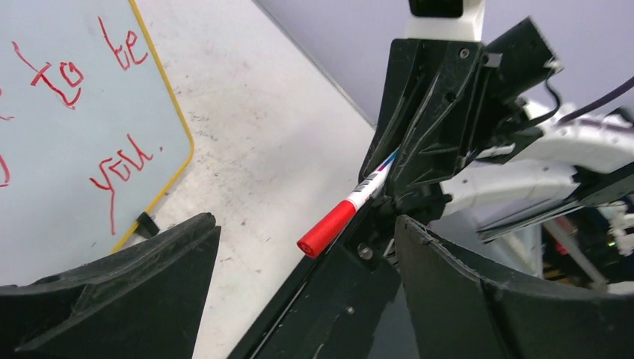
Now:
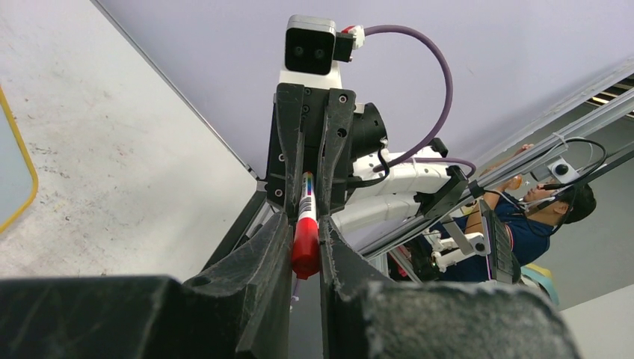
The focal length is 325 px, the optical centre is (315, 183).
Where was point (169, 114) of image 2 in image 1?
[299, 77]
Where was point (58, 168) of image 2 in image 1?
[209, 132]
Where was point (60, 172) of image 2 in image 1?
[210, 135]
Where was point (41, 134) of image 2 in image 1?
[197, 104]
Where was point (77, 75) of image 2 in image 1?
[222, 49]
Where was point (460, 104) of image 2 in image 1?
out of view
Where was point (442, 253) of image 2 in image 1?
[626, 231]
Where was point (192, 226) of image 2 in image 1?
[318, 184]
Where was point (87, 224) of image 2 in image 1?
[231, 180]
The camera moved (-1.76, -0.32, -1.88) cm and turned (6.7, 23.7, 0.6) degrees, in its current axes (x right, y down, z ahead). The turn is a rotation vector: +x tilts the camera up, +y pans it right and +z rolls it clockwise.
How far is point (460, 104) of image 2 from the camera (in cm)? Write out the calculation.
Same point in image 1: out of view, so can't triangulate
Depth ≈ 73.3 cm
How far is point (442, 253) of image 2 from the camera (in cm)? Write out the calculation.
Same point in image 1: (626, 231)
Lens distortion: small
Corrected for the turn = (626, 231) rotated by (-6.7, -23.7, -0.6) degrees = (437, 253)
Parallax in x = 437 - 442 = -5 px, too small to triangulate
Depth ≈ 138.7 cm
